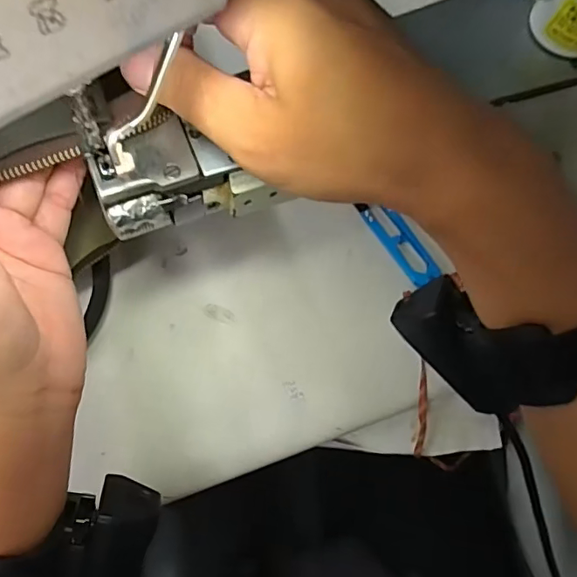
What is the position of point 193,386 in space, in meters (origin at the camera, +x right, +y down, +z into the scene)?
(-0.062, 0.064, 0.330)

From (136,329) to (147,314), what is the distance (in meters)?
0.012

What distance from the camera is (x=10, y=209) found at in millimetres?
228

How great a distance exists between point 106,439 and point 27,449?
121 millimetres

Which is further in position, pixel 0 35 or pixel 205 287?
pixel 205 287

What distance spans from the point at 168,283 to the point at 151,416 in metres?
0.090

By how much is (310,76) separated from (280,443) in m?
0.219

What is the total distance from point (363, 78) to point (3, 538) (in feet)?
0.711

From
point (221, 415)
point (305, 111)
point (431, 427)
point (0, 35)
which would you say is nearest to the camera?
point (0, 35)

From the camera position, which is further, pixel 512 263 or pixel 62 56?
pixel 512 263

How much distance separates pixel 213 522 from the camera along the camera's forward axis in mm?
860

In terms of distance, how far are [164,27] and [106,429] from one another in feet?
0.844

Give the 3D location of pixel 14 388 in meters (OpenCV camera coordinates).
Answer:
(-0.104, 0.038, 0.186)

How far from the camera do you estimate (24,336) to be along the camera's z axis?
190 mm

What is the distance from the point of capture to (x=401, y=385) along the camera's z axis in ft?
1.097

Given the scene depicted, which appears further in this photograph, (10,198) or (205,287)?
(205,287)

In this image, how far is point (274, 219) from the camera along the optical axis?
1.225 feet

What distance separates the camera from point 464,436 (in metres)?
0.367

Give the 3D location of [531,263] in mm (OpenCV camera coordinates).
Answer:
(84, -8, 194)

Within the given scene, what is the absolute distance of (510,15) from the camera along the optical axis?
26.4 cm

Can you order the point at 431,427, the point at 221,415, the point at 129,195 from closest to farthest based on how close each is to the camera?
the point at 129,195
the point at 221,415
the point at 431,427

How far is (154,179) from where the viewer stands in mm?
218

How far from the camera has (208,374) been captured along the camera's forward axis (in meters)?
0.333
